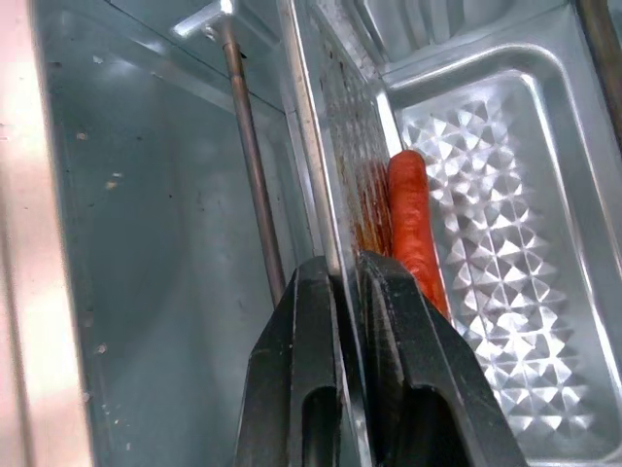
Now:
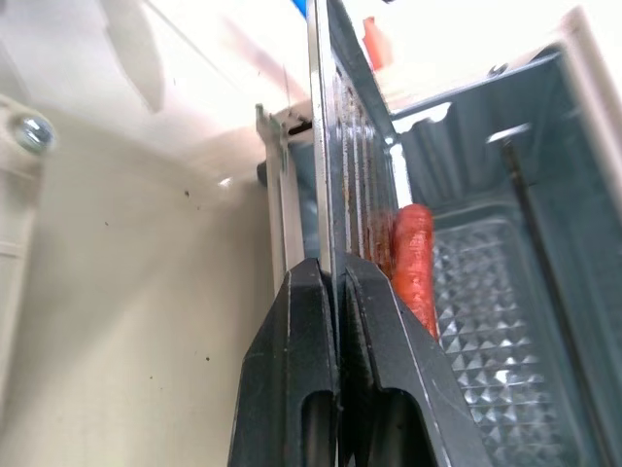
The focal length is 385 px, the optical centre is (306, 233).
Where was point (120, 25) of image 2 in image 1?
out of view
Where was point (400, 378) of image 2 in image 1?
on the gripper
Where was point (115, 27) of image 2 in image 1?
out of view
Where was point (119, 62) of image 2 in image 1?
out of view
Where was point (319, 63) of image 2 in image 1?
moved
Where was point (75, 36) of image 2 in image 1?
out of view
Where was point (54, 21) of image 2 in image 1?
out of view
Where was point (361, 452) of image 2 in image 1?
on the gripper
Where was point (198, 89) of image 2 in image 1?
out of view
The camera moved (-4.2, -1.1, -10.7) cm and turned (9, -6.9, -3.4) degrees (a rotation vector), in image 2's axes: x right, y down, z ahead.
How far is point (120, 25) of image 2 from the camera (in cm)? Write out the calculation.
Same point in image 1: out of view, so can't triangulate
Estimated depth ≈ 22.5 cm
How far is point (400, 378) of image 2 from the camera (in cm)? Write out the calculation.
Same point in image 1: it moves with the camera, so can't triangulate
Estimated depth ≈ 5.7 cm
